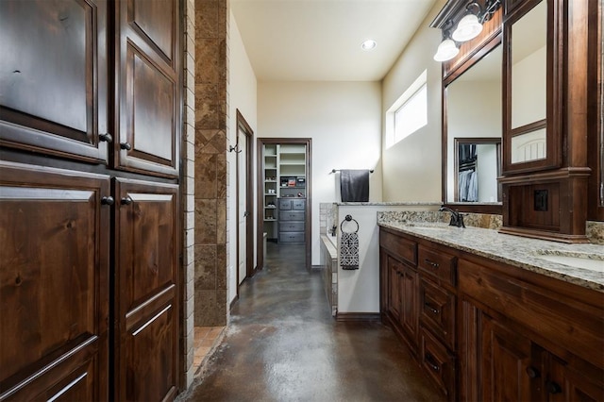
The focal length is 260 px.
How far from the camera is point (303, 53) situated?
11.2 feet

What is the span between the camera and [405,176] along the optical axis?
3.32 m

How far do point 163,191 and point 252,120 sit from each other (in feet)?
9.41

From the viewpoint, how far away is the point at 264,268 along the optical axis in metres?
4.27

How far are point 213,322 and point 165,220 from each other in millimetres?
1460

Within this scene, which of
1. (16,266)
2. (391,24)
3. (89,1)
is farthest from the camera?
(391,24)

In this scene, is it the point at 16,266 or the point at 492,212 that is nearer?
the point at 16,266

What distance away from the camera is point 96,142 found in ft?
2.71

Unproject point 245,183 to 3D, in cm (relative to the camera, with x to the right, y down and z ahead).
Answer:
(-79, -24, 360)

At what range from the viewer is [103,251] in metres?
0.87

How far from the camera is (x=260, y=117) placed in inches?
165

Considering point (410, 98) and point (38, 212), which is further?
point (410, 98)

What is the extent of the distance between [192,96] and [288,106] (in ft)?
9.18

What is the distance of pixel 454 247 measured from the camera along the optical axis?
4.21 ft

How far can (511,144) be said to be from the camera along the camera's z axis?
61.1 inches

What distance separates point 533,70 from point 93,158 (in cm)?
209

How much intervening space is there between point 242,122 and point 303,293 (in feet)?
7.28

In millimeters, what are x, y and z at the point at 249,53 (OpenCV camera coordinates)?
(-695, -1960, 3412)

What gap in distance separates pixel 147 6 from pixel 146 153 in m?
0.63

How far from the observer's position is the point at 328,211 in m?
4.15

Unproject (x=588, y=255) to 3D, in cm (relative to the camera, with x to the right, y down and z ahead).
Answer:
(114, 22, 102)

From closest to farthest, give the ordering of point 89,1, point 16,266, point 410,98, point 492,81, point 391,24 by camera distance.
point 16,266 < point 89,1 < point 492,81 < point 391,24 < point 410,98

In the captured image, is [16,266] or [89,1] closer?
[16,266]
